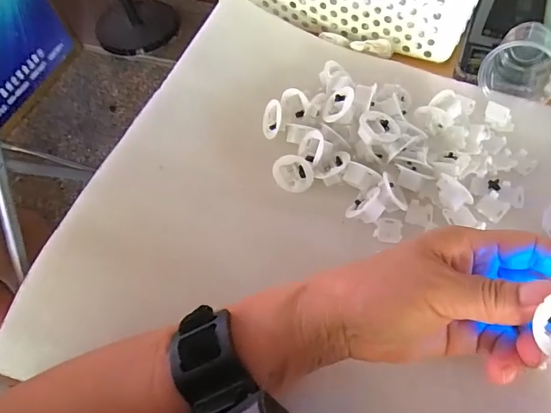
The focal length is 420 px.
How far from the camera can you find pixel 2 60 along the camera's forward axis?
133.8 cm

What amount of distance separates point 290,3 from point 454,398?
39.3 cm

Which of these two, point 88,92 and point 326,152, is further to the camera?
point 88,92

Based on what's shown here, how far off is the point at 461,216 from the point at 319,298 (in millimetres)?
153

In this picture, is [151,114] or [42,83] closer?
[151,114]

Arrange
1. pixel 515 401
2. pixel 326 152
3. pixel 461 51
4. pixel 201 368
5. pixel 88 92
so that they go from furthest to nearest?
pixel 88 92
pixel 461 51
pixel 326 152
pixel 515 401
pixel 201 368

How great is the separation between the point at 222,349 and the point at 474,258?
0.139 metres

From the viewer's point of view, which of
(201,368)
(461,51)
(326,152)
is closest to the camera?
(201,368)

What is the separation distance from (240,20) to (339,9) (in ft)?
0.326

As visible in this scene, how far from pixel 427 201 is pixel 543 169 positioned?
106 mm

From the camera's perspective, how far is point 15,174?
1.330 m

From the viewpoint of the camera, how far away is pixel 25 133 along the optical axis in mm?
1512

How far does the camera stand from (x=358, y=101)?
33.9 cm

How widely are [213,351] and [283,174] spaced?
0.162m

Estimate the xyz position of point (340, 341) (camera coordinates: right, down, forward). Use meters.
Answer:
(0.036, 0.073, 0.224)

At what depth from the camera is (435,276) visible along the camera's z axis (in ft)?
0.660

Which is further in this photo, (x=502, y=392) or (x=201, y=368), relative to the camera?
(x=502, y=392)

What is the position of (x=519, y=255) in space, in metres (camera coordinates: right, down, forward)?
(0.129, 0.026, 0.211)

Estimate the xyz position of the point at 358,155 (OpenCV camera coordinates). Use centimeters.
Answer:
(6.9, -4.3, 34.4)

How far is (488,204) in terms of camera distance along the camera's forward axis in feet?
1.037

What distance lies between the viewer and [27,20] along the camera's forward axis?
54.60 inches

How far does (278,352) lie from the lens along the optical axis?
0.228 m

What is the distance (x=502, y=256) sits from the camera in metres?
0.212
